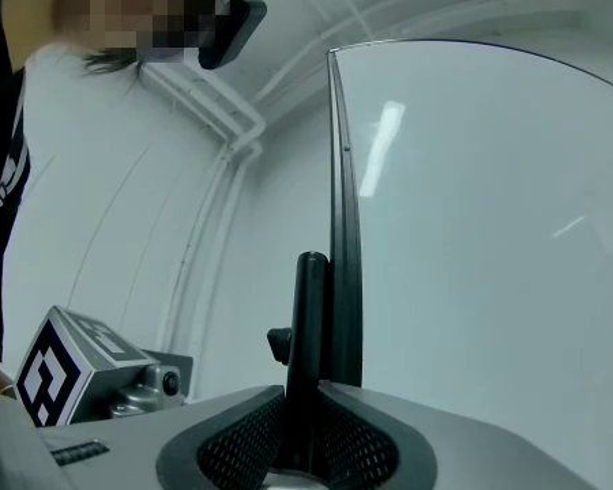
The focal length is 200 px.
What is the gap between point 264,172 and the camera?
2006mm

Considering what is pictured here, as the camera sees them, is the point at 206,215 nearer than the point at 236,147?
Yes

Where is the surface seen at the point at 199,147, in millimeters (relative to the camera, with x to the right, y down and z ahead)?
(-833, -800, 1508)

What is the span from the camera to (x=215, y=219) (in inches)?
57.75

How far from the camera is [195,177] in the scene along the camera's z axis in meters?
1.412

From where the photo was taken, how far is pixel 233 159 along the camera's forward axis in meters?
1.770

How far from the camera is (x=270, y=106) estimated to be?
188.1 centimetres

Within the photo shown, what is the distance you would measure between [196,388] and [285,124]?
2.548 m

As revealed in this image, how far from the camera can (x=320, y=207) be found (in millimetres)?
1271

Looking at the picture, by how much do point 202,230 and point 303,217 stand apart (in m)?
0.699

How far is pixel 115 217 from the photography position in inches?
36.32

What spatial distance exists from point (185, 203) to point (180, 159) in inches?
13.93

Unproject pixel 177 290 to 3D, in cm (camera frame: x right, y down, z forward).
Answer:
(-74.9, 24.3, 105.9)

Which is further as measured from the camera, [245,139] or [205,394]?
[245,139]

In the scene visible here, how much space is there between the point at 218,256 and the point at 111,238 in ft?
2.200

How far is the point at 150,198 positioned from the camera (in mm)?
1119

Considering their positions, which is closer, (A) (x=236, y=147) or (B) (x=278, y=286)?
(B) (x=278, y=286)

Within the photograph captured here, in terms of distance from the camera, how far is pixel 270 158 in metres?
2.083

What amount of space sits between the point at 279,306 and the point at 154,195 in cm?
105.8

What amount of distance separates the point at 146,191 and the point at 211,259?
0.609m

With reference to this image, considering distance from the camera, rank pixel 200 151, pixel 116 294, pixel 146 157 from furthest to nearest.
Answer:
pixel 200 151, pixel 146 157, pixel 116 294

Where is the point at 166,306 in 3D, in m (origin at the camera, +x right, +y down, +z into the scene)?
(-0.780, 0.319, 0.978)

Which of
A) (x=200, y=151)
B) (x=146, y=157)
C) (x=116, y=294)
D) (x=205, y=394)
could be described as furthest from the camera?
(x=200, y=151)
